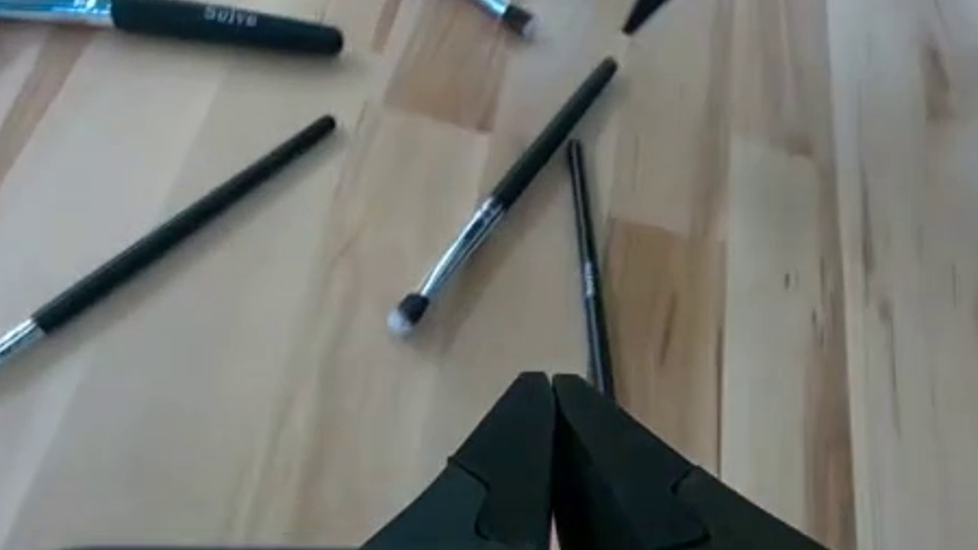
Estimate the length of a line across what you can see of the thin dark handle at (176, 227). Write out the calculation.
Physical span ≈ 10.2 cm
Edges: (40, 325), (330, 119)
Span in pixels = √((330 − 40)² + (325 − 119)²) = 356 px
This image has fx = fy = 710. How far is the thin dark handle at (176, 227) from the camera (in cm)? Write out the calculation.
Depth = focal length × physical span / span in pixels = 710 × 10.2 / 356 = 20.3 cm
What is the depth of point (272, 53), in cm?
23.8
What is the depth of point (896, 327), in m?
0.243
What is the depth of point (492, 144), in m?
0.241
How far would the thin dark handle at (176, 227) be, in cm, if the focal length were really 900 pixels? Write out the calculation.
Depth = focal length × physical span / span in pixels = 900 × 10.2 / 356 = 25.8 cm
